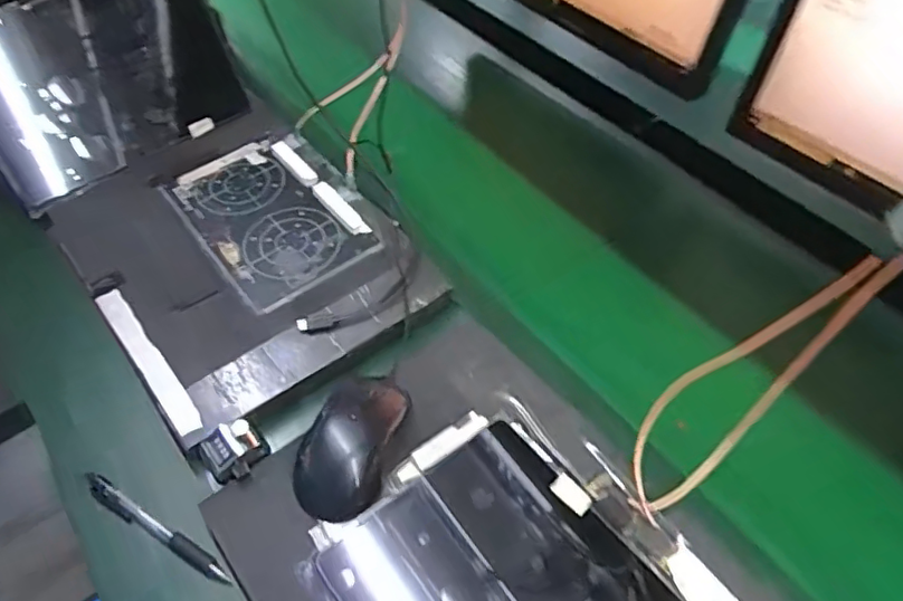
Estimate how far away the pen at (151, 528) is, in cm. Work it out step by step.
Opposite edges: (87, 480), (233, 585)
Real span across the view ≈ 13.1 cm
Apparent span = √((233 − 87)² + (585 − 480)²) = 180 px
Focal length ≈ 630 px
Depth = focal length × real span / apparent span = 630 × 13.1 / 180 = 45.9 cm
